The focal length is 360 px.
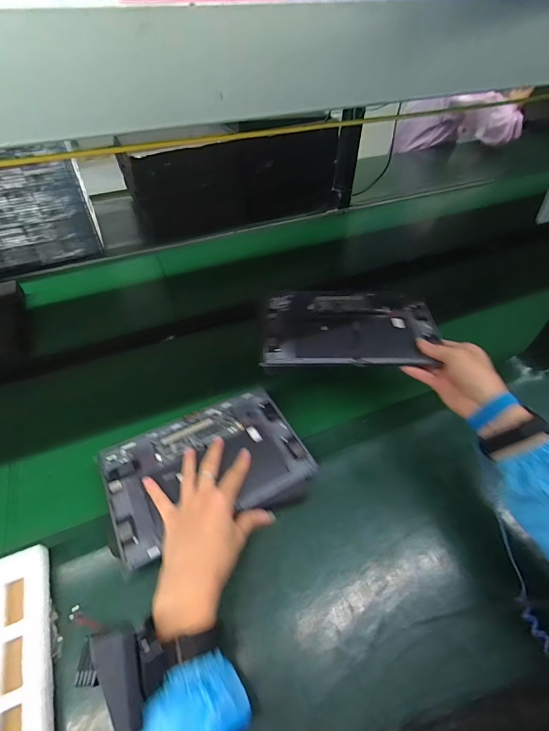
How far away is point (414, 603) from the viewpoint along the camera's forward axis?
397 mm

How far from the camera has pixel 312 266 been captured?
38.60 inches

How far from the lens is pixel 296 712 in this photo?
0.35 m

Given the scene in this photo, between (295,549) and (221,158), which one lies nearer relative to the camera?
(295,549)

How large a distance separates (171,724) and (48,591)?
20.8cm

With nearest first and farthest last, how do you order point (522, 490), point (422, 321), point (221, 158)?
point (522, 490), point (422, 321), point (221, 158)

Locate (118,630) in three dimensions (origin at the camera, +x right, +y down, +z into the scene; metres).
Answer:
(-0.118, 0.201, 0.267)

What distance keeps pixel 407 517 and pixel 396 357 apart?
0.21 meters

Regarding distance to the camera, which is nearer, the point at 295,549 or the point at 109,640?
the point at 109,640

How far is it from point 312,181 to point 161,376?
0.60m

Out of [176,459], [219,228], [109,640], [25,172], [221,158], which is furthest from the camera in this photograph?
[219,228]

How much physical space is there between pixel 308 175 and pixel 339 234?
6.41 inches

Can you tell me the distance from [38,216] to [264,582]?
82.8cm

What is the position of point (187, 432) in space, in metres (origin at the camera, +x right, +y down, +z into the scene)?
(-0.124, 0.096, 0.503)

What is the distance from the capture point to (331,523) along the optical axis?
0.45 m

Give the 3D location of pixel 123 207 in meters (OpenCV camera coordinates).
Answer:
(-0.448, -0.468, 1.051)

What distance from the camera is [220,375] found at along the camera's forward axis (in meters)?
0.69

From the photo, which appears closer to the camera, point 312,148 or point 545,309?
point 545,309

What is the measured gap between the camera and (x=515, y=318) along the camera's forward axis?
55.5 cm

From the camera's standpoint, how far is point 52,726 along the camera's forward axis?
0.32m

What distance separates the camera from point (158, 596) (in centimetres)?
32.1

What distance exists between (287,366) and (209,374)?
259 millimetres

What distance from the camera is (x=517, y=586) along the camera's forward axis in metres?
0.39
